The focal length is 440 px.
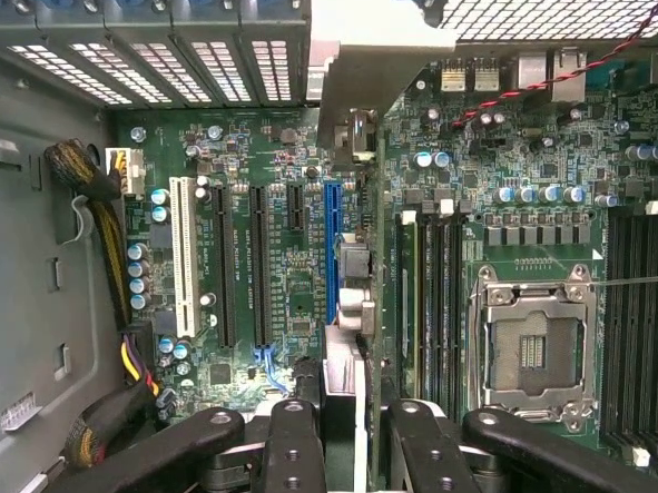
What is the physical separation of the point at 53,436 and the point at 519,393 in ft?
0.786

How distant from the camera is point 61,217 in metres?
0.190

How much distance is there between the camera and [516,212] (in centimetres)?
25.2

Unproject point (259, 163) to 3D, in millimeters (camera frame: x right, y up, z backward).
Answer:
(-38, 46, -241)

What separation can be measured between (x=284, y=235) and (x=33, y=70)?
0.135 m

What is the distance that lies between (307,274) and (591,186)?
0.170 metres

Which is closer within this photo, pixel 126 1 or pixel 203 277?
pixel 126 1

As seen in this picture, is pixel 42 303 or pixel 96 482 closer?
pixel 96 482

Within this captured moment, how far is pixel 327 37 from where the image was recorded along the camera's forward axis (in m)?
0.148

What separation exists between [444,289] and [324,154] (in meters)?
0.102

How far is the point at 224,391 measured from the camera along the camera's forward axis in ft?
0.816

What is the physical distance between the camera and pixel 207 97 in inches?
8.48

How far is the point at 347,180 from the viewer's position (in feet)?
0.799

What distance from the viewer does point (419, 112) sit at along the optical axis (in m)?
0.244

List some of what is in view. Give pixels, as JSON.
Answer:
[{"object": "gpu", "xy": [341, 297]}]

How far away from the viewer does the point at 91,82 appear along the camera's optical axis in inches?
7.20

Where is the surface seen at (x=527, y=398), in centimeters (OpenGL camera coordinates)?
(11.6, -8.9, -25.8)

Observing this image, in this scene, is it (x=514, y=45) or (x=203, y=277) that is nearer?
(x=514, y=45)
